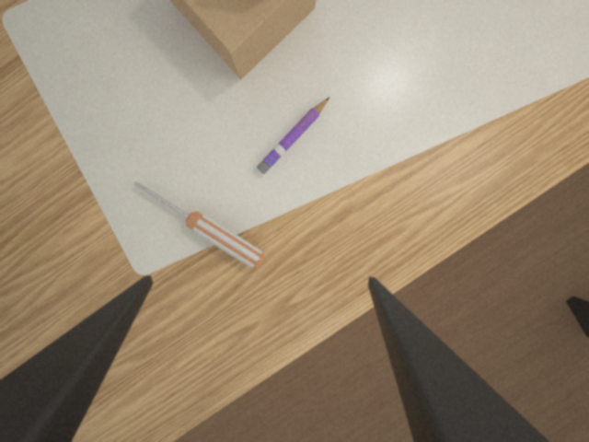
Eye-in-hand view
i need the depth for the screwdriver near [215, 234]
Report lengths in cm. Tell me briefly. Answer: The camera sees the screwdriver near [215, 234] at a depth of 23.1 centimetres.
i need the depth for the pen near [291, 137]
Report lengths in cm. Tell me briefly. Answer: The camera sees the pen near [291, 137] at a depth of 23.2 centimetres.
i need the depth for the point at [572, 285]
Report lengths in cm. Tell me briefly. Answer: The camera sees the point at [572, 285] at a depth of 115.2 centimetres.
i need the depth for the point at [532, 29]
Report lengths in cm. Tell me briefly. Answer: The camera sees the point at [532, 29] at a depth of 23.9 centimetres.
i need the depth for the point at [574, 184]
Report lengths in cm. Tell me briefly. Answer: The camera sees the point at [574, 184] at a depth of 110.5 centimetres.
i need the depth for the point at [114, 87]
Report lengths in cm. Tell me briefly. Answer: The camera sees the point at [114, 87] at a depth of 23.1 centimetres.
